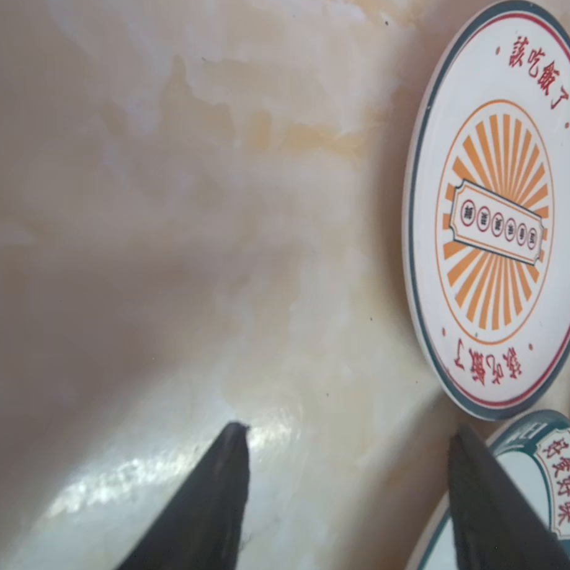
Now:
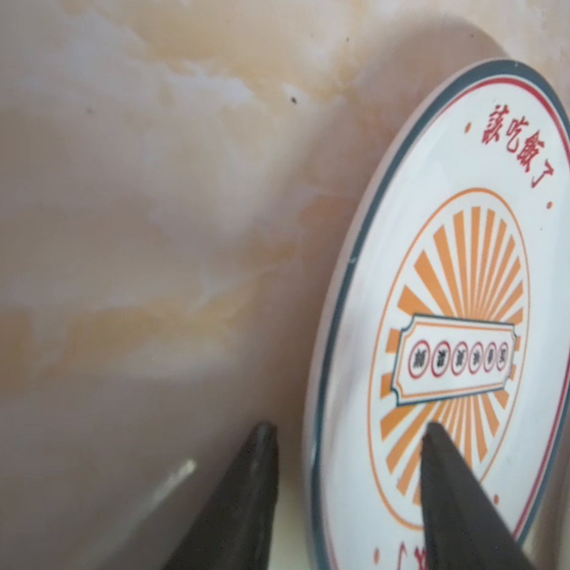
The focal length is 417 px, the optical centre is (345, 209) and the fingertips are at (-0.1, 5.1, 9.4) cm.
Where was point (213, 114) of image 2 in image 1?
[346, 25]
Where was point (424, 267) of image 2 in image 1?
[470, 148]
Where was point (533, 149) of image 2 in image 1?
[550, 76]
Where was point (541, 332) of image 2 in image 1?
[564, 230]
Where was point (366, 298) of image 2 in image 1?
[432, 154]
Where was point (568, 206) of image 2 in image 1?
out of view
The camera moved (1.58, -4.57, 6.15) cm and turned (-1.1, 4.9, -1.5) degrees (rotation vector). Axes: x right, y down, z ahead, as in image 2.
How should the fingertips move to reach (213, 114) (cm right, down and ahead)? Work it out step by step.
Match in image 1: (346, 25)
Lens distortion: small
Corrected for the turn = (346, 25) rotated by (1.1, -4.9, 1.5) degrees = (315, 14)
Disparity in x = 315 - 213 = 102 px
Pixels from centre = 315 - 345 = -30 px
Depth = (focal length * move right - pixels from centre * move ahead) / disparity = (417 * 1.58 - (-30) * 6.15) / 102 = (658.86 - (-184.5)) / 102 = 843.36 / 102 = 8.3 cm
Right of the camera = (x - centre x) * depth / focal length = (213 - 345) * 8.3 / 417 = -2.6 cm
Down from the camera = (y - centre y) * depth / focal length = (114 - 209) * 8.3 / 417 = -1.9 cm
Offset = (right, down, depth) - fingertips = (-2.6, -1.9, 8.3) - (-0.1, 5.1, 9.4) = (-2.5, -7.0, -1.1) cm
Between the fingers? no
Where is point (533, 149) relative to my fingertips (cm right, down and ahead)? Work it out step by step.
Match in image 1: (550, 76)
Lens distortion: small, but non-square pixels can throw off triangulation
Depth: about 17.2 cm
Right of the camera: about 7.8 cm
Down from the camera: about -2.3 cm
Offset = (right, down, depth) - fingertips = (7.8, -2.3, 17.2) - (-0.1, 5.1, 9.4) = (7.9, -7.4, 7.8) cm
Between the fingers? no
